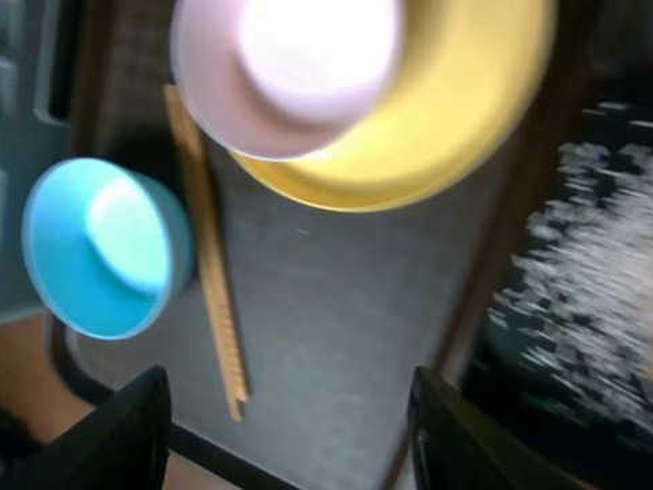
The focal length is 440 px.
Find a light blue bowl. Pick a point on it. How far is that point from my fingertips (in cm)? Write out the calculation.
Where the fingertips would meet: at (283, 405), depth ≈ 9.5 cm
Light blue bowl: at (105, 222), depth ≈ 33.6 cm
Forward = object depth - fingertip depth = 33.6 - 9.5 = 24.1 cm
Right of the fingertips ≈ -13.6 cm
Down from the fingertips ≈ -5.0 cm
Straight-line distance = √(forward² + right² + down²) = √(24.1² + (-13.6)² + (-5.0)²) = 28.1 cm
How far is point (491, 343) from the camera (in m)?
0.26
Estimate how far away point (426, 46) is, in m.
0.24
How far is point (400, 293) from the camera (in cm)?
26.8
